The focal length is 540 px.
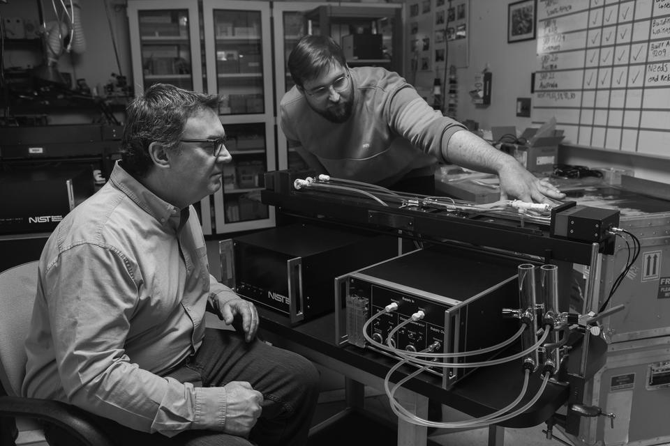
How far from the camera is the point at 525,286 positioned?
3.21 ft

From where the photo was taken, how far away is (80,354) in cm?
100

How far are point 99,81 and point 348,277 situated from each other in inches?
154

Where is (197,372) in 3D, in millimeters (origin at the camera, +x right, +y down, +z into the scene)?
(-333, 363, 1301)

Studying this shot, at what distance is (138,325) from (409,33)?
3804 mm

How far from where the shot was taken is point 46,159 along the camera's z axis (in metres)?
2.44

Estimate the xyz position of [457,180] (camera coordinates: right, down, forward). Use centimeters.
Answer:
(62, -22, 271)

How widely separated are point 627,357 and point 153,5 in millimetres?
3878

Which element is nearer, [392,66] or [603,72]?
[603,72]

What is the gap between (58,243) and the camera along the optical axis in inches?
42.0

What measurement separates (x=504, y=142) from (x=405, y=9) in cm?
207

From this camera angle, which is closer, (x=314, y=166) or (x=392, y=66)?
(x=314, y=166)

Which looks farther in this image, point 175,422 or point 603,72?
point 603,72

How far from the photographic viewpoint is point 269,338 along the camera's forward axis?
1495 millimetres

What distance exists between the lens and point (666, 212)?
179 centimetres

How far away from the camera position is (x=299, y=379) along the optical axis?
1.36 m

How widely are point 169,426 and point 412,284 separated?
0.56 meters

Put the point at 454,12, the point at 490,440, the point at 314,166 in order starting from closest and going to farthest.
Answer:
1. the point at 490,440
2. the point at 314,166
3. the point at 454,12

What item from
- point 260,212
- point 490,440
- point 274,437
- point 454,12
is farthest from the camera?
point 260,212

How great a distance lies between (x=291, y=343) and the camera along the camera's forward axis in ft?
4.68

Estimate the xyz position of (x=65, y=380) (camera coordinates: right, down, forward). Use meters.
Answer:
(-0.52, 0.30, 1.03)

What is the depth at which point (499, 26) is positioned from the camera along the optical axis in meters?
3.21

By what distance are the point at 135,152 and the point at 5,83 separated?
89.2 inches
